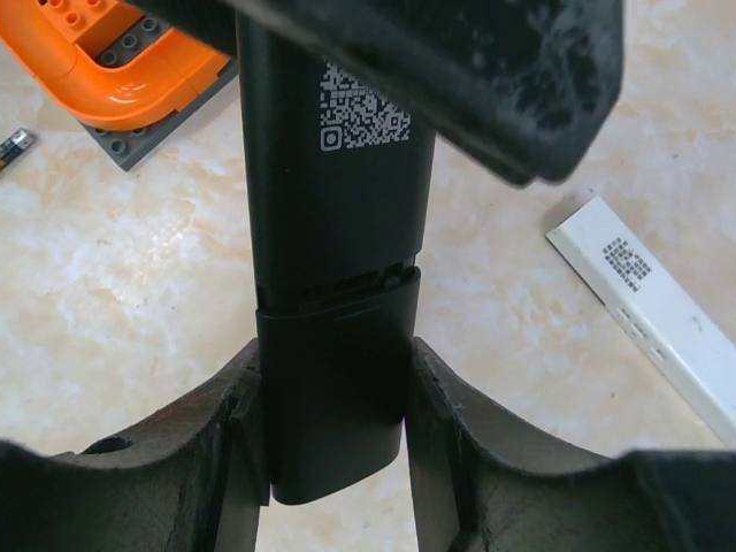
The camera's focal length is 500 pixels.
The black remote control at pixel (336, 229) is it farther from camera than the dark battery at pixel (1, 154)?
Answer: nope
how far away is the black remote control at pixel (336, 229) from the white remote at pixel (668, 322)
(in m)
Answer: That's roughly 0.227 m.
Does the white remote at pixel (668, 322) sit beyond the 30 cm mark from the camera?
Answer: nope
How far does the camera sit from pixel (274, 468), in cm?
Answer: Depth: 11.9 cm.
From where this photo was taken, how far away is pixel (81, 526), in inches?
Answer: Looks like 1.6 in.
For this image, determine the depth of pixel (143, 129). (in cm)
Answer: The camera is 29.0 cm from pixel (143, 129).
